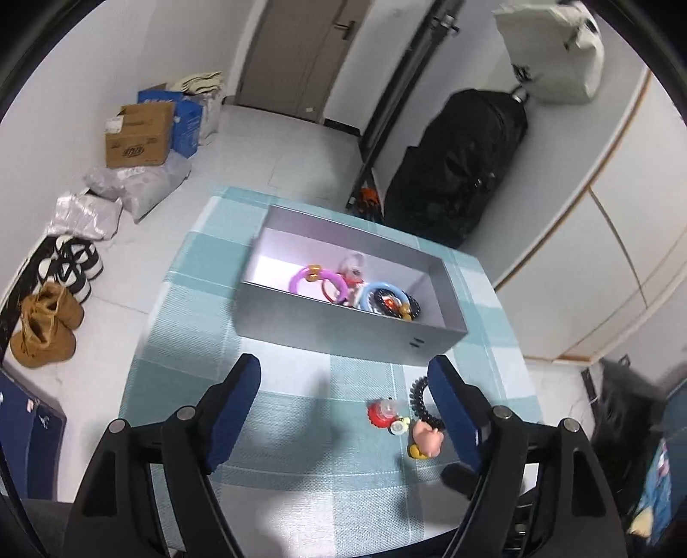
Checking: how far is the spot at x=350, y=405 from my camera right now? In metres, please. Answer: Its depth is about 0.192 m.
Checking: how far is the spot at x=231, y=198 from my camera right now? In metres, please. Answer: Its depth is about 0.298 m.
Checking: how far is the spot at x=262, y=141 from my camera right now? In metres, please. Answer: Its depth is about 1.441 m.
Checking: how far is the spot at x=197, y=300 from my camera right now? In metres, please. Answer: Its depth is about 0.197 m.
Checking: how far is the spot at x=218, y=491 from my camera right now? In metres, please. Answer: Its depth is about 0.116 m.
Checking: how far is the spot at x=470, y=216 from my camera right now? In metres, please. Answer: Its depth is about 0.509 m.
